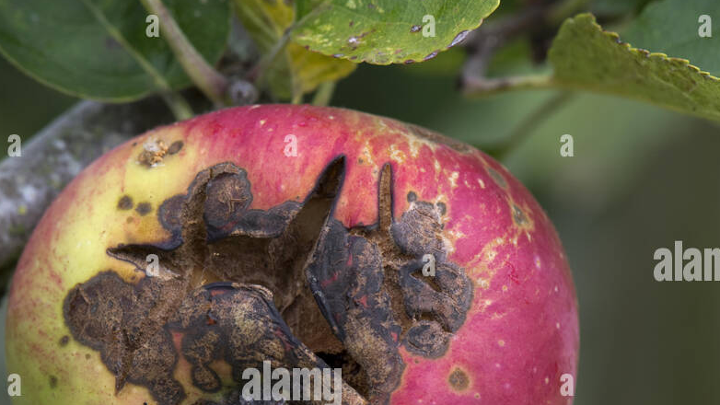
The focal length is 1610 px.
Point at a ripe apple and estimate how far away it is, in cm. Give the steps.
Position in the image: (260, 343)
Edges: (11, 372), (575, 348)
Span in pixels = √((575 - 11)² + (372 - 348)²) = 565 px
True span ≈ 7.4 cm
Depth = focal length · true span / span in pixels = 1610 · 7.4 / 565 = 21.1 cm
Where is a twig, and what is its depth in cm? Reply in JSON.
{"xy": [20, 192], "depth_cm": 24.8}
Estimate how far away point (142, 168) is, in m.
0.214
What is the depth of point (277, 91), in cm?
23.9
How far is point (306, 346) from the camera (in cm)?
20.9
